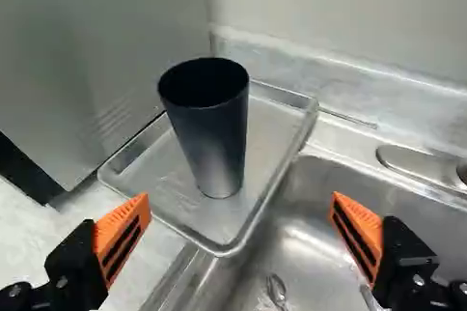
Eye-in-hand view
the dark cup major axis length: 6.2 in
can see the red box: No
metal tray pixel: (174, 195)
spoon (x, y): (278, 292)
